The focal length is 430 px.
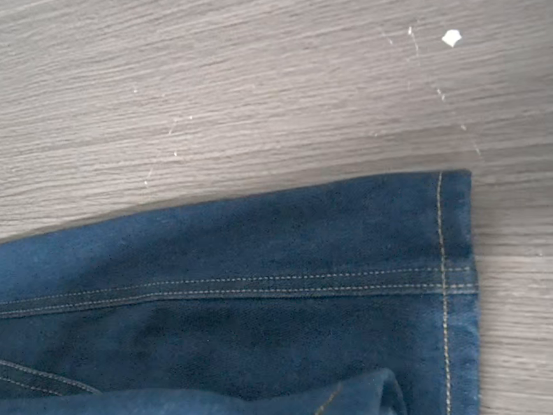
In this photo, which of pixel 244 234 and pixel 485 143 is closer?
pixel 485 143

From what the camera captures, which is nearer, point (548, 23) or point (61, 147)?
point (548, 23)

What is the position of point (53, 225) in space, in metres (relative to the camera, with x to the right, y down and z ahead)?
(-0.141, 0.013, 0.294)

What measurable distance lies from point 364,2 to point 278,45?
0.049 m

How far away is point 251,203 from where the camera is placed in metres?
0.228

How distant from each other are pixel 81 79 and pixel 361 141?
198 millimetres

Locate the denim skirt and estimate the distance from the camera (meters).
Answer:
(194, 305), 0.224 meters

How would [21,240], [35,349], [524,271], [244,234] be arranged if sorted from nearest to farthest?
[524,271] → [244,234] → [35,349] → [21,240]

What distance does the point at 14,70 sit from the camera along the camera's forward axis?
34.0cm

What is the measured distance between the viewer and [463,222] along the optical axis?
181mm

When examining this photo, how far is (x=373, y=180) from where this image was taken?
205mm

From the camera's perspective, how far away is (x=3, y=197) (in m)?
0.319

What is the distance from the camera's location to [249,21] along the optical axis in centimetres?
25.9

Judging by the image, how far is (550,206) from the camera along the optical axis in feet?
0.562

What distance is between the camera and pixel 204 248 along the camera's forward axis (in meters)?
0.230

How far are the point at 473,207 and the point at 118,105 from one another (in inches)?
8.67

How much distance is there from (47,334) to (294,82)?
197 millimetres

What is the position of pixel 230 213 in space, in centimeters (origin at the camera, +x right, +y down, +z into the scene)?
(-2.3, 0.4, 23.1)
